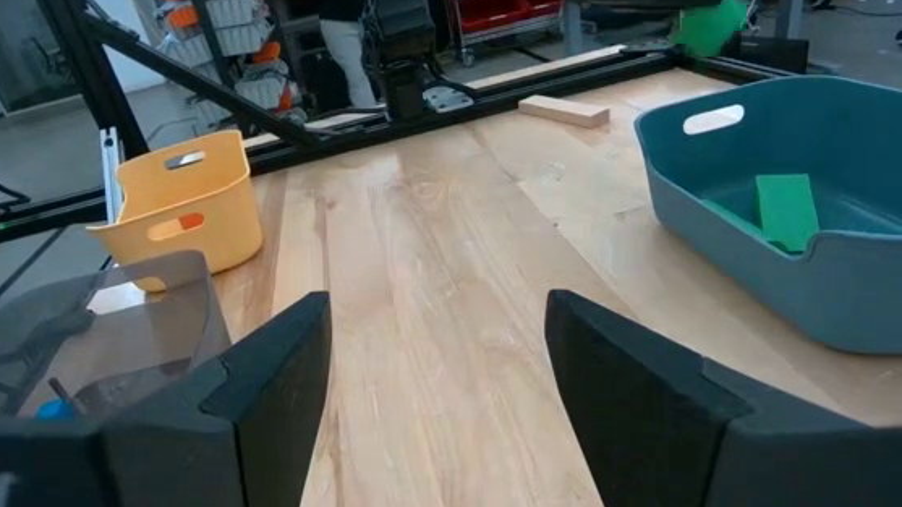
**Question:** To get the green block at (784,188) closer to the gripper, should someone slide it right or left in the camera image?
**Answer:** Left.

**Question:** For someone behind the camera facing the same way, is the green block at (784,188) on their right-hand side?
**Answer:** Yes.

**Question:** If I poke the yellow bin at (191,203) on its left side, will it slide toward the centre of the photo?
**Answer:** Yes.

**Question:** Which side edge, left or right, could the yellow bin at (191,203) reach with the shorter sideways trip?
**Answer:** Left.

